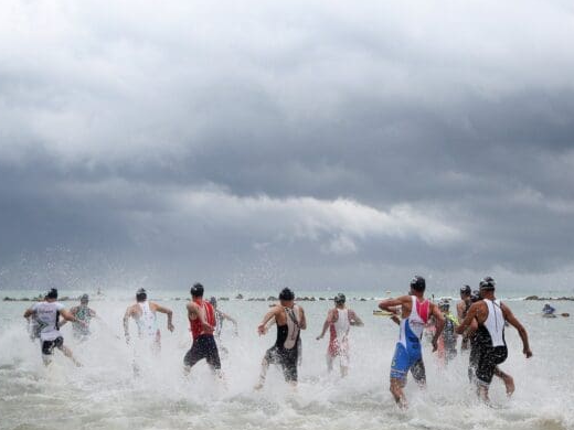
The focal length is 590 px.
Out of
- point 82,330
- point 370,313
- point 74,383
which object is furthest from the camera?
point 370,313

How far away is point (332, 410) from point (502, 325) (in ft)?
11.4

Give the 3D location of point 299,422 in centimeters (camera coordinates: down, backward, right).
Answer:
(342, -971, 21)

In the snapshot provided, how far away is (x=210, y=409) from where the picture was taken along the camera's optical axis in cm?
1094

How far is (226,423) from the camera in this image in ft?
31.8

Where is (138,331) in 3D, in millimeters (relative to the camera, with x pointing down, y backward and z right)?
(2913, -14841, -3698)

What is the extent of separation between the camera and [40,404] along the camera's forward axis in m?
11.6

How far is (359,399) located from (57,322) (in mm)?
7793

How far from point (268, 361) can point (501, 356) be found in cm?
446

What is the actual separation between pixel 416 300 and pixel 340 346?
17.0 feet

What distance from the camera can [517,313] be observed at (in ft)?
224

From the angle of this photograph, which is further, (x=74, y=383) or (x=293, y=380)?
(x=74, y=383)

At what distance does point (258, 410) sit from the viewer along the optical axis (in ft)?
35.0

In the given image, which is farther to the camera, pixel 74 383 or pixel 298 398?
pixel 74 383

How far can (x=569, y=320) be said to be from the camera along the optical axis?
52.0 m

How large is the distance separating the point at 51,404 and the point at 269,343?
51.0 ft

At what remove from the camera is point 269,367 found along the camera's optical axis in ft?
40.2

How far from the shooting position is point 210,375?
40.8 ft

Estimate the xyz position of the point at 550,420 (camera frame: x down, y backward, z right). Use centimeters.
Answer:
(338, -958, 431)

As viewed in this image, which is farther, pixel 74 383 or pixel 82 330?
pixel 82 330

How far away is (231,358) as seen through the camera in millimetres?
17222

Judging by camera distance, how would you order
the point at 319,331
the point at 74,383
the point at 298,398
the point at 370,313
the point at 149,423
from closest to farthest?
the point at 149,423 → the point at 298,398 → the point at 74,383 → the point at 319,331 → the point at 370,313

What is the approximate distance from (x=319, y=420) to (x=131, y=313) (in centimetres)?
670
